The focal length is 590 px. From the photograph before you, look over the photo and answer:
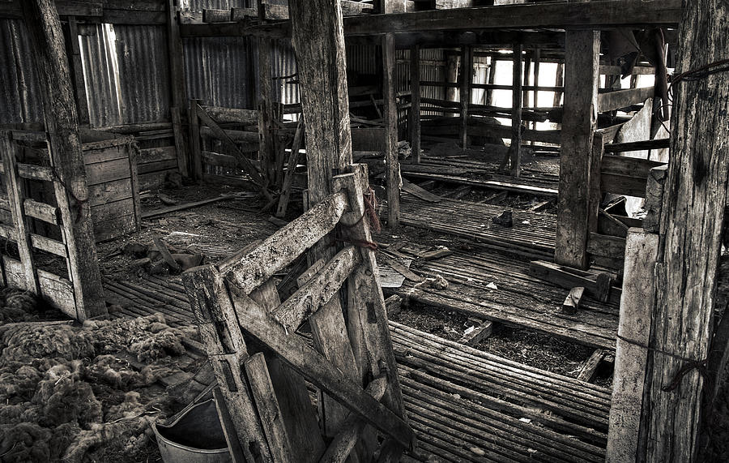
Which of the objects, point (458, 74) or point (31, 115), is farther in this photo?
point (458, 74)

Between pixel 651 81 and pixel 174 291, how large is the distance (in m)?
25.4

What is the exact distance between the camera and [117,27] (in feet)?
37.1

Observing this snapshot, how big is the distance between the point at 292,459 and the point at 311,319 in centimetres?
73

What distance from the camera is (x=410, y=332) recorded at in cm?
572

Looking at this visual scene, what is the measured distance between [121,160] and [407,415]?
235 inches

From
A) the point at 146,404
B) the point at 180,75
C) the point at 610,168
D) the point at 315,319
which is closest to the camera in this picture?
the point at 315,319

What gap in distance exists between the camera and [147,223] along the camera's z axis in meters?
9.53

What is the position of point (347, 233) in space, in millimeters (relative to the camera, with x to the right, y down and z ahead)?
(-107, 10, 3582)

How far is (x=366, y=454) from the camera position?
3689mm

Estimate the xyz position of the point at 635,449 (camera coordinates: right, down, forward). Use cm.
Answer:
(147, 118, 317)

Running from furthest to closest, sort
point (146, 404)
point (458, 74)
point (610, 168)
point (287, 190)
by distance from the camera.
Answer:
point (458, 74) → point (287, 190) → point (610, 168) → point (146, 404)

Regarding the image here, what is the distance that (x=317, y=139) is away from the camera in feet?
11.8

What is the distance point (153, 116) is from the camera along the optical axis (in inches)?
478

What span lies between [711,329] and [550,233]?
18.3 feet

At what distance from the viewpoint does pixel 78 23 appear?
1060 cm

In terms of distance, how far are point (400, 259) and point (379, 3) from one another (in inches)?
145

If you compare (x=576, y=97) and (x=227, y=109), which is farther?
(x=227, y=109)

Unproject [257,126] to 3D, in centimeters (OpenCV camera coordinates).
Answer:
(-197, -193, 1081)

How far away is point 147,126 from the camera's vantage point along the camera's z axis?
11.9 m

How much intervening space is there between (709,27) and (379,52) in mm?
14250

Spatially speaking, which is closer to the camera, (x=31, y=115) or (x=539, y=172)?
(x=31, y=115)

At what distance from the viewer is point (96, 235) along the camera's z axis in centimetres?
836
